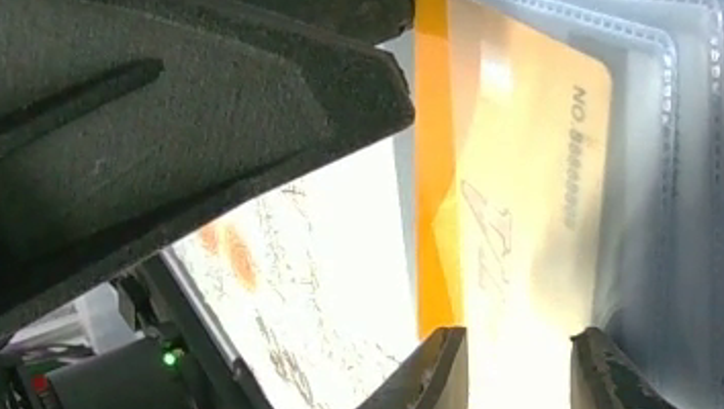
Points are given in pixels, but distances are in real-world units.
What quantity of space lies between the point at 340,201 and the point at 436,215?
7.5 centimetres

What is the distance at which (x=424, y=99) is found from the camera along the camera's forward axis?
17.0 centimetres

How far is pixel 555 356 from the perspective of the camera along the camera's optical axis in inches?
6.35

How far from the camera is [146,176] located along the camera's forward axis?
0.139 meters

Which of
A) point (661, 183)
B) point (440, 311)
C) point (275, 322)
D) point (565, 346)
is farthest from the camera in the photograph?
point (275, 322)

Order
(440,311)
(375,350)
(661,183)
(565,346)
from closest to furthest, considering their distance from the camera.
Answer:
(661,183)
(565,346)
(440,311)
(375,350)

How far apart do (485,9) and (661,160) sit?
4.3 centimetres

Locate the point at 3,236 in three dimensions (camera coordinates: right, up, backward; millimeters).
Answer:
(-53, -5, -145)

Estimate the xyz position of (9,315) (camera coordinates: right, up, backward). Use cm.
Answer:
(-5.0, -1.6, -13.9)

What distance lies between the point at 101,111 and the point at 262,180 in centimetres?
2.4

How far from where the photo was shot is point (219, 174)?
0.138 meters

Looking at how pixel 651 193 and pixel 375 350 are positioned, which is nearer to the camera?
pixel 651 193

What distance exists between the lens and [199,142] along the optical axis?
135 mm

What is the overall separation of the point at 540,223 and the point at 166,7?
68 millimetres

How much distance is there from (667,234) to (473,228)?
5.1 centimetres

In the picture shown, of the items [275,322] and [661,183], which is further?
[275,322]

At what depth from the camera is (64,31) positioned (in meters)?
0.127

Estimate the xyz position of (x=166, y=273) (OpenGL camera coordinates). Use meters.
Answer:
(-0.094, -0.034, -0.462)

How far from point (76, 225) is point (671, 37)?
0.092 m

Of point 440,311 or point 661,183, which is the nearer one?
point 661,183

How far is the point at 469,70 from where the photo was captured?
0.508 ft

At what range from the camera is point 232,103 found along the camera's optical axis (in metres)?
0.132

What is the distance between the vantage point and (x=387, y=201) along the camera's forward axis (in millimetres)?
225
